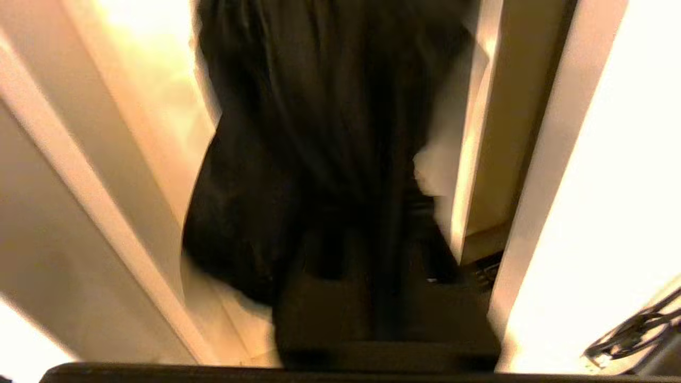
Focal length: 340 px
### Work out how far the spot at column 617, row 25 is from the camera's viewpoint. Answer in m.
It's roughly 0.104 m from the lens.

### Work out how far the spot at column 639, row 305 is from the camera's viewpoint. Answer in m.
It's roughly 0.297 m from the lens.

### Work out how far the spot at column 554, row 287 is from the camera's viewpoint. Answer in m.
It's roughly 0.205 m from the lens.

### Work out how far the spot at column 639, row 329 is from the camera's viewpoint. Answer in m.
It's roughly 0.305 m from the lens.

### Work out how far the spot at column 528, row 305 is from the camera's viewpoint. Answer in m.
It's roughly 0.207 m from the lens.

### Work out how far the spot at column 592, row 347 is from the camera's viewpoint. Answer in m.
It's roughly 0.318 m from the lens.

